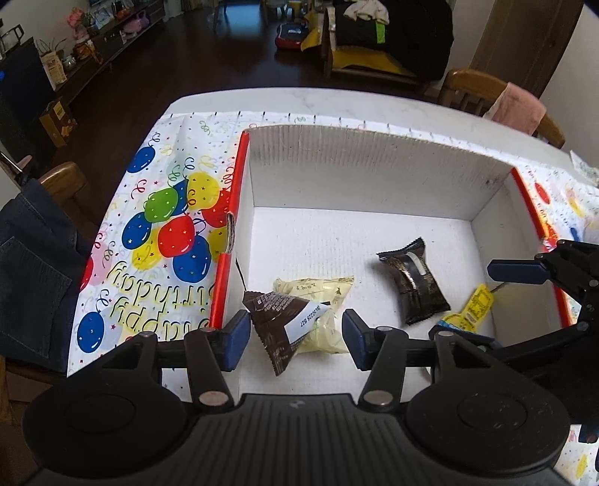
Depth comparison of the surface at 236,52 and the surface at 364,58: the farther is the surface at 236,52.
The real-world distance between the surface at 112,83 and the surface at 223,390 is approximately 2805 millimeters.
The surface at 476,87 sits 559 millimeters from the camera.
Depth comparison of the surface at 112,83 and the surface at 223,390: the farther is the surface at 112,83.
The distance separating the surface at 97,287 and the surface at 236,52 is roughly 2489 millimeters.
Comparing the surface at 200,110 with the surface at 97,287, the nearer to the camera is the surface at 97,287.
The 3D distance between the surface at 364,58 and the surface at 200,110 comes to 1638 millimeters.
